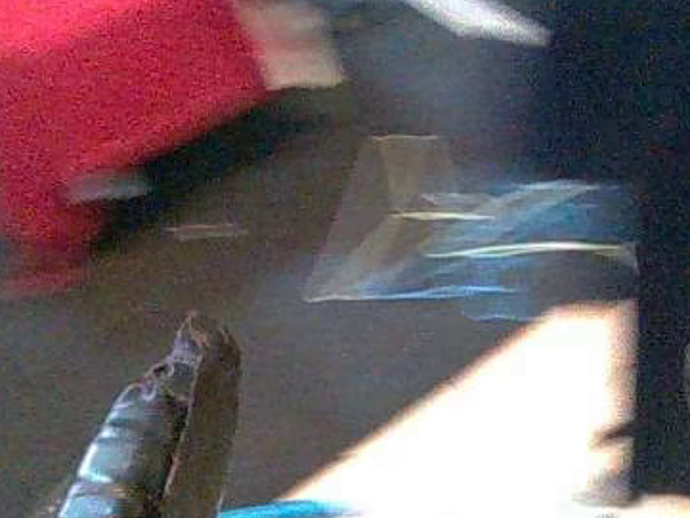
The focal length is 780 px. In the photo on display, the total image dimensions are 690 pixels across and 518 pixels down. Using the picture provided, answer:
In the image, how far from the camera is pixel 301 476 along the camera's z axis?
0.975 metres

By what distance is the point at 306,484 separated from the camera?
968 mm

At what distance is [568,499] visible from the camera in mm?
877

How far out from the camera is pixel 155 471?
2.96 inches

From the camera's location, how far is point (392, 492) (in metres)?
0.939

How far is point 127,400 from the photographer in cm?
8.6

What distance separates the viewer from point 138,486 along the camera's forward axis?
0.073m

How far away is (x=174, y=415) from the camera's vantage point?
0.081 m

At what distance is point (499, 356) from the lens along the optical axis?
100.5cm
